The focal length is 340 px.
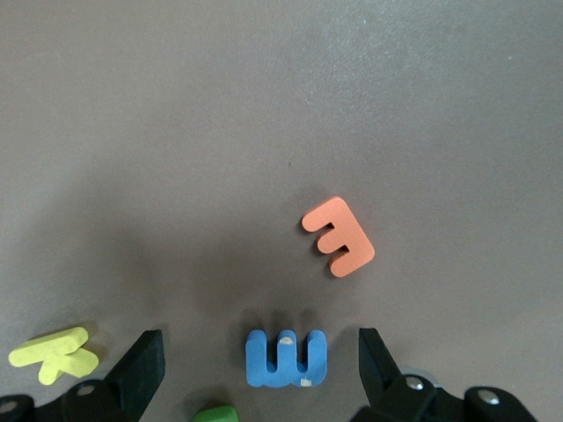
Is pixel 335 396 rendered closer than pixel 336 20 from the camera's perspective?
No

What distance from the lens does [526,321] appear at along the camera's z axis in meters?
0.156

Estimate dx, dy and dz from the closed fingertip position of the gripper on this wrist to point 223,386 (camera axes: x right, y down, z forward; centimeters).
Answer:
(-1.8, 2.5, 0.0)

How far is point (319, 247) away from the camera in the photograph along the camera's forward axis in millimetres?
145

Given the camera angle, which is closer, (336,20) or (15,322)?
(336,20)

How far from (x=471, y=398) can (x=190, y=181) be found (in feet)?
0.417

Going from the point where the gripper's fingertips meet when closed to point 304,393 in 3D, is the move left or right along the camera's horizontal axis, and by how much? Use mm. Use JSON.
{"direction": "right", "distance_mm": 21}

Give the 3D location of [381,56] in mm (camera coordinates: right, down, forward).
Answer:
(41, -65, 141)

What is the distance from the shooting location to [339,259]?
0.145 meters

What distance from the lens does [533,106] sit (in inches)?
5.59

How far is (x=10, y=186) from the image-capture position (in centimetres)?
15.2

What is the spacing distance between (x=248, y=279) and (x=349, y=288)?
0.046 m

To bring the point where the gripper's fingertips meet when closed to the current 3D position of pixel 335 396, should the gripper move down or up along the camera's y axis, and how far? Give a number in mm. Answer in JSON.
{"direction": "down", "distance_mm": 29}

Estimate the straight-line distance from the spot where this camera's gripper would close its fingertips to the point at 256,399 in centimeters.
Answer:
3.2

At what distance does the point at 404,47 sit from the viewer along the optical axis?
0.140 meters

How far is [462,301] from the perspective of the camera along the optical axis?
15.5 centimetres

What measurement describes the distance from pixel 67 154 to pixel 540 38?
0.676 ft

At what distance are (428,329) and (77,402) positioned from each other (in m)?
0.141

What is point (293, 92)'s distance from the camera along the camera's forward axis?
14.3 cm

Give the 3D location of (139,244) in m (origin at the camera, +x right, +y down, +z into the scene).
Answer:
(-0.065, 0.015, 0.154)

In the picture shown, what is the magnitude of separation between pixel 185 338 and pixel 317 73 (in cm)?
13.4

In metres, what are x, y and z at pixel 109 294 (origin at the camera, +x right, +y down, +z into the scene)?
(-0.081, 0.038, 0.158)

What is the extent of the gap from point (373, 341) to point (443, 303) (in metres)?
0.046

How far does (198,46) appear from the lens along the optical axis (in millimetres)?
142

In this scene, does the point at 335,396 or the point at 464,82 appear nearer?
the point at 464,82
